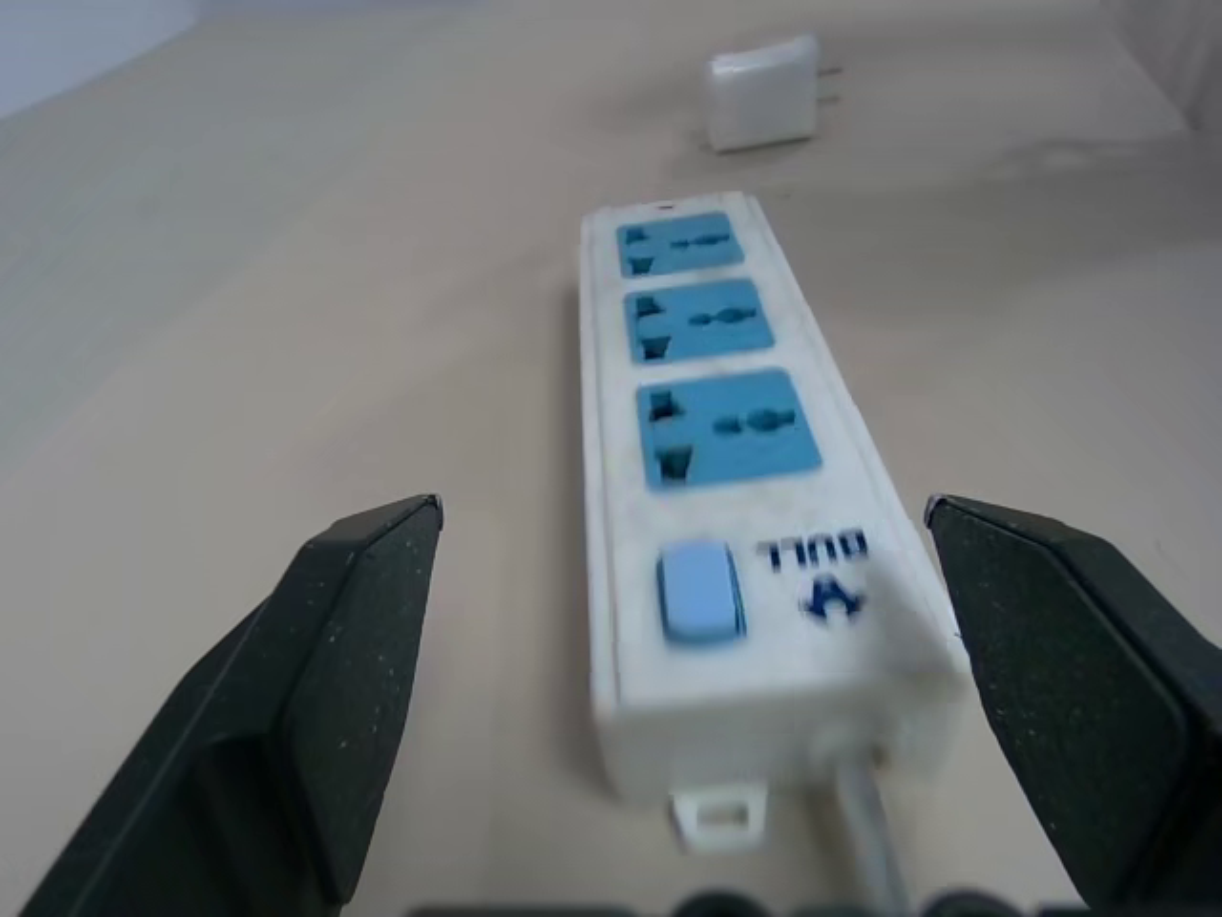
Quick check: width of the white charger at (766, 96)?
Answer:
4.8 centimeters
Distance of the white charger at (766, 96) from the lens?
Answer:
31.4 centimeters
